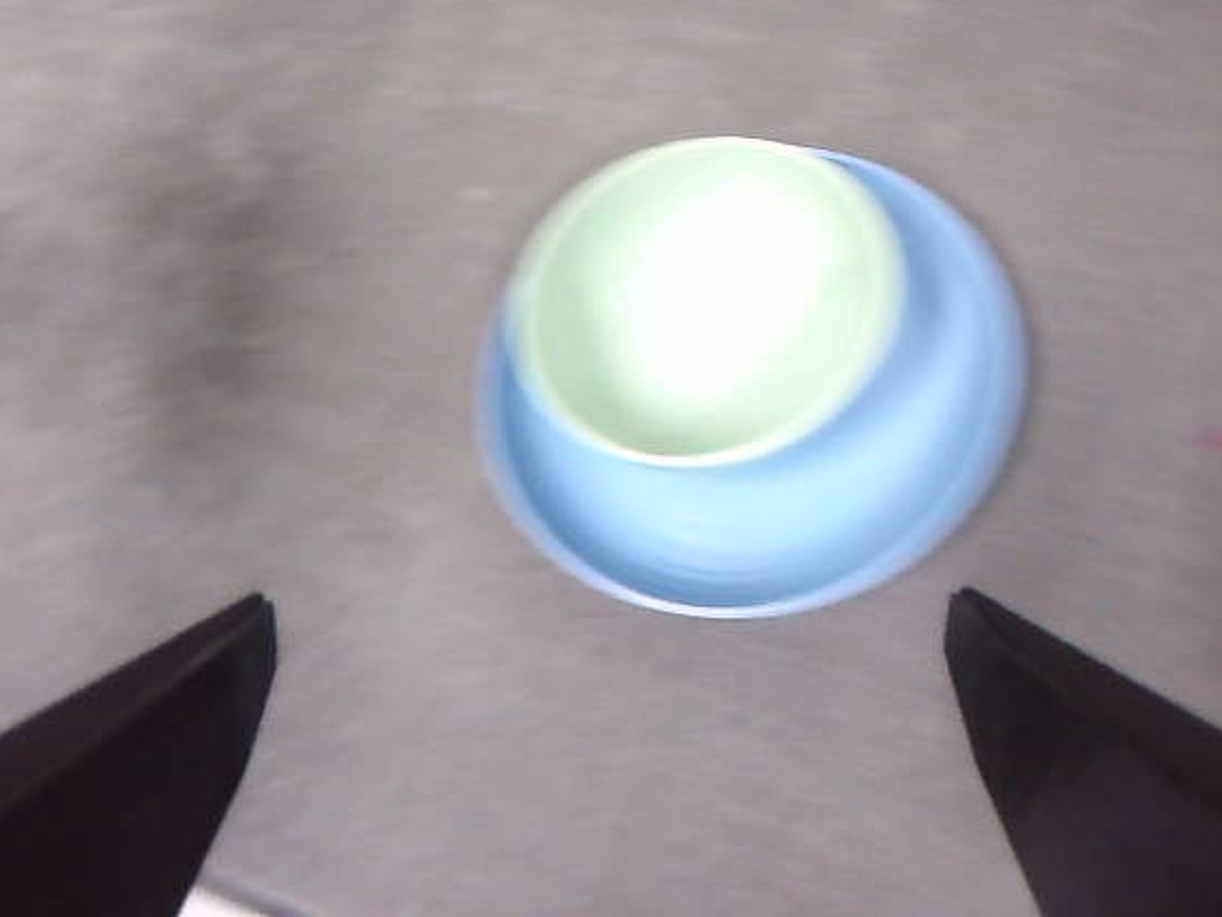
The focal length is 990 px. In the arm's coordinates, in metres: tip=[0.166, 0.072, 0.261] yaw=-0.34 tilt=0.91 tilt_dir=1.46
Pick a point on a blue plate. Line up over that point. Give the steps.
Blue plate: at (792, 531)
Going straight down, the gripper lands at: (810, 819)
Offset right in the picture ≈ 0.003 m
Offset up in the picture ≈ 0.097 m
Picture right, in the arm's axes = (cos(yaw), sin(yaw)) = (cos(-0.34), sin(-0.34)) = (0.943, -0.333)
Picture up, in the arm's axes = (-sin(yaw), cos(yaw)) = (0.333, 0.943)
Move = offset right × picture right + offset up × picture up = 0.003 × (0.943, -0.333) + 0.097 × (0.333, 0.943) = (0.035, 0.090) m
Goal = tip + move = (0.166, 0.072) + (0.035, 0.090) = (0.201, 0.162) m
Distance to move = √(0.035² + 0.090²) = 0.097 m
Lined up already (within 0.02 m)? 0.097 ≥ 0.02, so no
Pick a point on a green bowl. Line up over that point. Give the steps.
Green bowl: at (708, 295)
Going straight down, the gripper lands at: (810, 819)
Offset right in the picture ≈ -0.024 m
Offset up in the picture ≈ 0.205 m
Picture right, in the arm's axes = (cos(yaw), sin(yaw)) = (cos(-0.34), sin(-0.34)) = (0.943, -0.333)
Picture up, in the arm's axes = (-sin(yaw), cos(yaw)) = (0.333, 0.943)
Move = offset right × picture right + offset up × picture up = -0.024 × (0.943, -0.333) + 0.205 × (0.333, 0.943) = (0.046, 0.201) m
Goal = tip + move = (0.166, 0.072) + (0.046, 0.201) = (0.212, 0.273) m
Distance to move = √(0.046² + 0.201²) = 0.206 m
Lined up already (within 0.02 m)? 0.206 ≥ 0.02, so no
